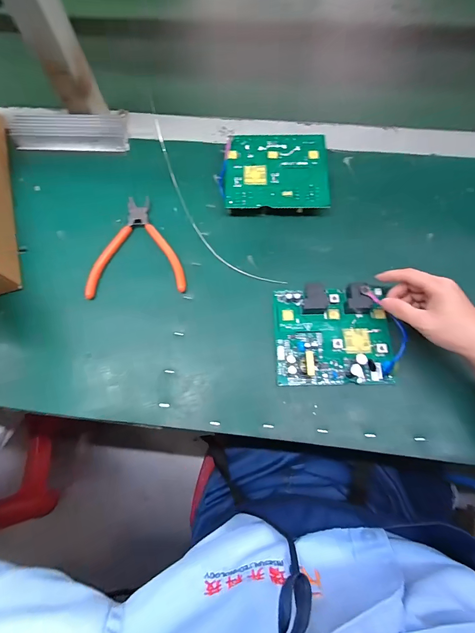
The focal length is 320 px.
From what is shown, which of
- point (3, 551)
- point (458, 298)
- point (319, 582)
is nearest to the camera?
point (319, 582)

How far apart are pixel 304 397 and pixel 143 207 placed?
1.049 feet

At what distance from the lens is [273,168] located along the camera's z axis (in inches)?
16.52

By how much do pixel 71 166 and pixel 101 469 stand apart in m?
0.989

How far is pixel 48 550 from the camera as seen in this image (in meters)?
0.956

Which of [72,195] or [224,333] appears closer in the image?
[224,333]

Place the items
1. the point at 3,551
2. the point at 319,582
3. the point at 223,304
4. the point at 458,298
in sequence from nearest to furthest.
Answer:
1. the point at 319,582
2. the point at 458,298
3. the point at 223,304
4. the point at 3,551

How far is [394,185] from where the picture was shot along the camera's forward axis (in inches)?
16.98

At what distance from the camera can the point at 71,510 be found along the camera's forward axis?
1.022m

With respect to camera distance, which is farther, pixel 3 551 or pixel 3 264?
pixel 3 551

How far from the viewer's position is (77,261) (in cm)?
41.6

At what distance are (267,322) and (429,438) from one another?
0.210m

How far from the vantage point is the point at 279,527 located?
0.844 feet

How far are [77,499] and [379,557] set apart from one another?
1.097 metres

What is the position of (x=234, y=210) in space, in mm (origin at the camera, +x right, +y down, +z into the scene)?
(-4, -138, 419)

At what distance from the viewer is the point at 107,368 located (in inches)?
14.73

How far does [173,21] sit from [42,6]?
0.522 metres

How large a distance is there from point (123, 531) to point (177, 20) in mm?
1426

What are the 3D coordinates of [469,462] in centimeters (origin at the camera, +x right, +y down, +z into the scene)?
(23.5, 14.8, 32.6)

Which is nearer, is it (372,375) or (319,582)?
(319,582)

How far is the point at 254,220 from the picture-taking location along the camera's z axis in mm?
421

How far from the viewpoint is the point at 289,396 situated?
0.353 metres

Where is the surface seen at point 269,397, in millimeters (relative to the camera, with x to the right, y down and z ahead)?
(35, 90, 355)
